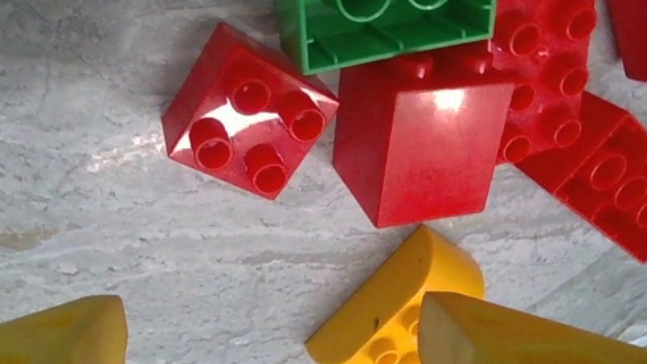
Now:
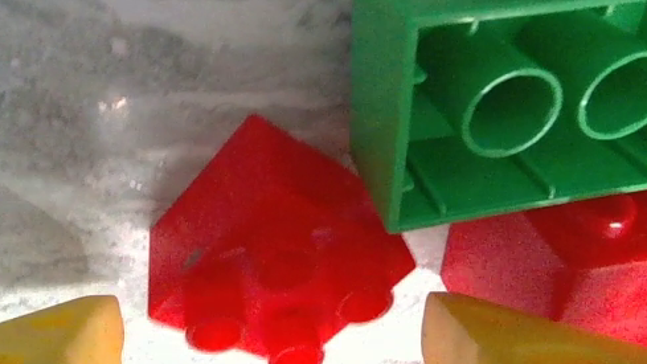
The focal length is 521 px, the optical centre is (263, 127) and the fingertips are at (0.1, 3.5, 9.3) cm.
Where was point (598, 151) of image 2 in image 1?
[425, 22]
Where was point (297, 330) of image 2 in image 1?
[268, 155]
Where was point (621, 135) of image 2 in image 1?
[434, 7]
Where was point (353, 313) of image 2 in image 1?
[303, 136]
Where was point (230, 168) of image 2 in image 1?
[209, 58]
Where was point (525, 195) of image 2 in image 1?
[385, 49]
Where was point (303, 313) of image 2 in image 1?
[271, 144]
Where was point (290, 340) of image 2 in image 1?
[265, 162]
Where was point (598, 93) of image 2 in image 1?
out of view
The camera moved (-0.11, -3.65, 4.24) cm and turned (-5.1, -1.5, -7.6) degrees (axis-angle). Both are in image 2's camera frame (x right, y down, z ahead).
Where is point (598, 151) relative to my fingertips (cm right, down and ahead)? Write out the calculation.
Same point in image 1: (425, 22)
Lens distortion: small
Without the rotation = (425, 22) rotated by (5.1, 1.5, 7.6) degrees = (460, -4)
Parallax in y = -4 - 151 = -155 px
Pixels from centre = -4 - 127 = -131 px
Depth = (focal length * move down - pixels from centre * move ahead) / parallax = (521 * (-3.65) - (-131) * 4.24) / (-155) = (-1901.65 - (-555.44)) / (-155) = -1346.21 / (-155) = 8.7 cm
Right of the camera = (x - centre x) * depth / focal length = (598 - 263) * 8.7 / 521 = 5.6 cm
Down from the camera = (y - centre y) * depth / focal length = (151 - 127) * 8.7 / 521 = 0.4 cm
Offset = (right, down, depth) - fingertips = (5.6, 0.4, 8.7) - (0.1, 3.5, 9.3) = (5.5, -3.1, -0.6) cm
Is that point where the fingertips would close? no
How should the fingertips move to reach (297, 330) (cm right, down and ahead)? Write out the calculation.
Same point in image 1: (268, 155)
Lens distortion: small
Without the rotation = (268, 155) rotated by (5.1, 1.5, 7.6) degrees = (281, 110)
Parallax in y = 110 - 330 = -220 px
Pixels from centre = 110 - 127 = -17 px
Depth = (focal length * move down - pixels from centre * move ahead) / parallax = (521 * (-3.65) - (-17) * 4.24) / (-220) = (-1901.65 - (-72.08)) / (-220) = -1829.57 / (-220) = 8.3 cm
Right of the camera = (x - centre x) * depth / focal length = (297 - 263) * 8.3 / 521 = 0.5 cm
Down from the camera = (y - centre y) * depth / focal length = (330 - 127) * 8.3 / 521 = 3.2 cm
Offset = (right, down, depth) - fingertips = (0.5, 3.2, 8.3) - (0.1, 3.5, 9.3) = (0.4, -0.3, -1.0) cm
Is that point where the fingertips would close? yes
